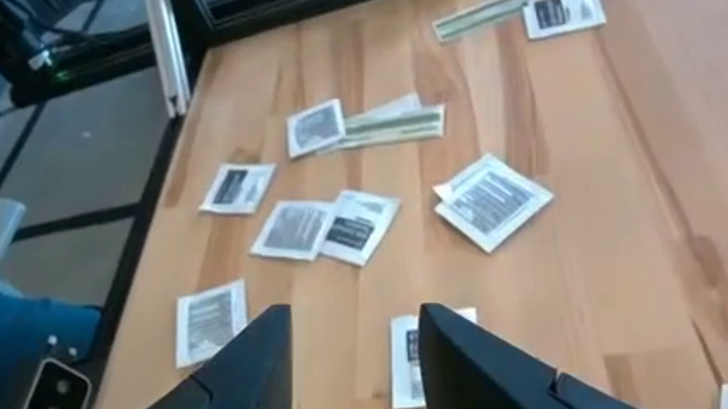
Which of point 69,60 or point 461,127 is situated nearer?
point 461,127

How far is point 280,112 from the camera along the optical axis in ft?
1.659

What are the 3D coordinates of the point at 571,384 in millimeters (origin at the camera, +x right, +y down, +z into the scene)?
(27, 24, 75)

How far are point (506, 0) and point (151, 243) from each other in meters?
0.370

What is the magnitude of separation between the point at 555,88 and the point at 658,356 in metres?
0.212

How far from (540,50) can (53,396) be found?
1.397 feet

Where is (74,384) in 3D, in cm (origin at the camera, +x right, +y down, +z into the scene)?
(-18.9, 11.7, 33.9)

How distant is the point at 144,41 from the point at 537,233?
1.728 feet

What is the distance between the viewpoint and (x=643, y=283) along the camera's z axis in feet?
1.002

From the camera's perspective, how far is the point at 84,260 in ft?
5.863

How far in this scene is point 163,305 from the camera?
1.291 ft

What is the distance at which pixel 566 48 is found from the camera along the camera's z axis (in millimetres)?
444

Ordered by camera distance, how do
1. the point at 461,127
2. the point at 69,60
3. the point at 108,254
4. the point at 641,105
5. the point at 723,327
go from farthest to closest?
the point at 108,254, the point at 69,60, the point at 461,127, the point at 641,105, the point at 723,327

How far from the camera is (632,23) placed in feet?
1.449

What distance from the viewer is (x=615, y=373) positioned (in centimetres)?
27.9

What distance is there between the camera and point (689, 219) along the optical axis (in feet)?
1.056

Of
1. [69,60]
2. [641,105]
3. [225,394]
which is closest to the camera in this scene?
[225,394]

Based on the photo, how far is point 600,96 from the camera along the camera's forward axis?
0.402m

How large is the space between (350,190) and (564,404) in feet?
1.143

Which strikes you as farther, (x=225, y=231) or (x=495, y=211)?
(x=225, y=231)

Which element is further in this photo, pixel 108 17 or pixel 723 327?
pixel 108 17

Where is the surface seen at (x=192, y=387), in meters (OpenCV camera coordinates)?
(-0.022, 0.023, 0.068)

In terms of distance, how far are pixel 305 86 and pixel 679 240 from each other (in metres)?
0.330
